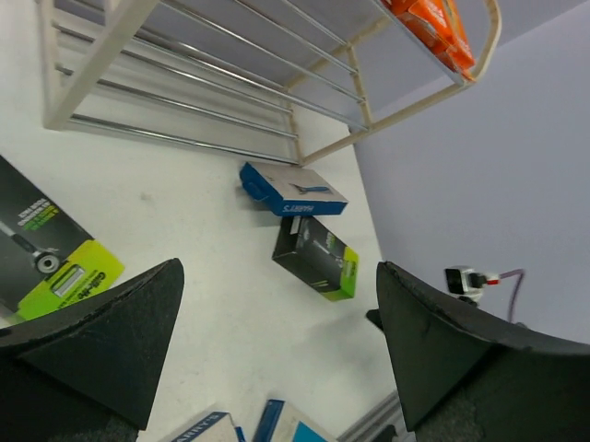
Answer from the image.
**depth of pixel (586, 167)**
~72.0 cm

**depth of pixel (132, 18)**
~29.4 cm

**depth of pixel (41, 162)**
~40.7 cm

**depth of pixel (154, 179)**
~51.1 cm

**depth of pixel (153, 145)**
~52.4 cm

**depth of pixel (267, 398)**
~55.5 cm

